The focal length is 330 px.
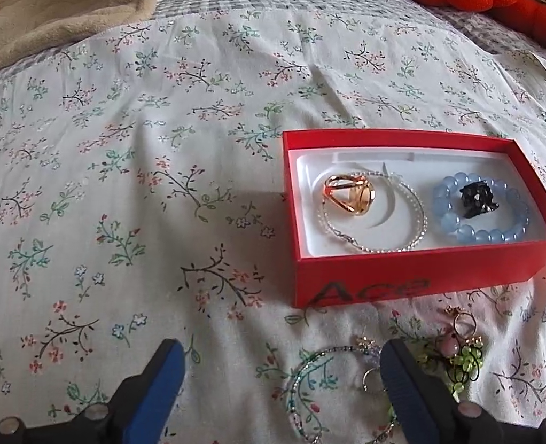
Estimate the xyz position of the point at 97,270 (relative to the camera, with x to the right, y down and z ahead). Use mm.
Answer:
(-118, 29, 197)

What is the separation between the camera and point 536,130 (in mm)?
307

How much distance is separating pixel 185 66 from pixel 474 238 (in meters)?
0.361

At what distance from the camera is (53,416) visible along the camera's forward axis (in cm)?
13.5

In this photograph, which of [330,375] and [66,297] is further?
[66,297]

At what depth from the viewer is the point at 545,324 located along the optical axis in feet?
0.531

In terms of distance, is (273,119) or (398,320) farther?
(273,119)

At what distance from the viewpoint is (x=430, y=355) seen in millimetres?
161

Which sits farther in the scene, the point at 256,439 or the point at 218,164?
the point at 218,164

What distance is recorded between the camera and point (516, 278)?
0.179 meters

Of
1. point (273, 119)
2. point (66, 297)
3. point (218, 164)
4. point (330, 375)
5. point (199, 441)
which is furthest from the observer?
point (273, 119)

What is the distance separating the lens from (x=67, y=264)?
20.0 cm

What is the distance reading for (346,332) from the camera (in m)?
0.175

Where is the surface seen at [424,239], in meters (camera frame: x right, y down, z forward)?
(0.085, 0.008, 0.171)

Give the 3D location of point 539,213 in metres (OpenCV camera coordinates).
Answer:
(0.180, -0.012, 0.170)

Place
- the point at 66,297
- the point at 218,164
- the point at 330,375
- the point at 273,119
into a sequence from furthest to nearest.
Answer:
the point at 273,119, the point at 218,164, the point at 66,297, the point at 330,375

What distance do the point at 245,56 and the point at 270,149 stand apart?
17.8cm

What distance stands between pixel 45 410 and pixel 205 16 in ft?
1.483

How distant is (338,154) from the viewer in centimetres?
20.2

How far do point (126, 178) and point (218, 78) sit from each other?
0.598 feet

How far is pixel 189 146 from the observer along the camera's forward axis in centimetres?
26.9

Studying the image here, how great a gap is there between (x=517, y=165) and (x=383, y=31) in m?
0.296

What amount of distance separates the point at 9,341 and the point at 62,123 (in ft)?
0.855
